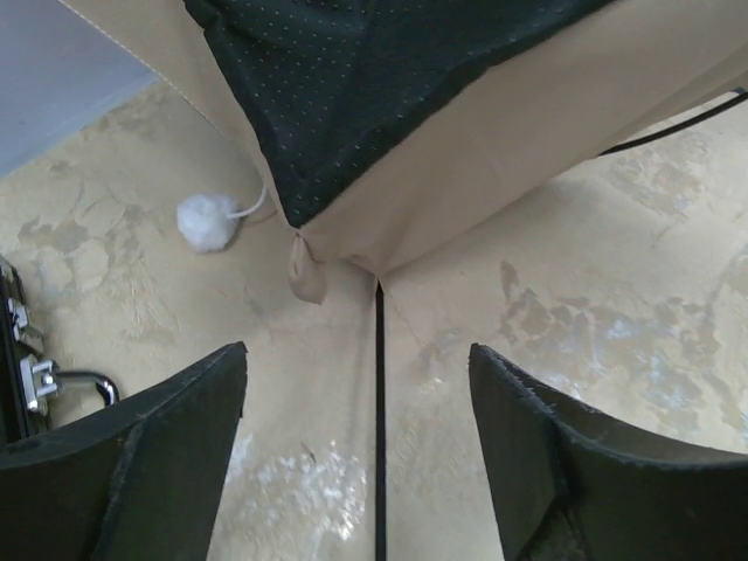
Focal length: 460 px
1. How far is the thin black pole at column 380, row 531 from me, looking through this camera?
Approximately 25.2 cm.
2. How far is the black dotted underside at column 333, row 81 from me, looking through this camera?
Approximately 18.0 cm.
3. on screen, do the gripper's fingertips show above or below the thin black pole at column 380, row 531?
Above.
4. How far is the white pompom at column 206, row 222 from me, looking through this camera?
Approximately 33.5 cm.
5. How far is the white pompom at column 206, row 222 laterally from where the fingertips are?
Left 12.0 cm.
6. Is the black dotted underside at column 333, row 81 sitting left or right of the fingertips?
Left.
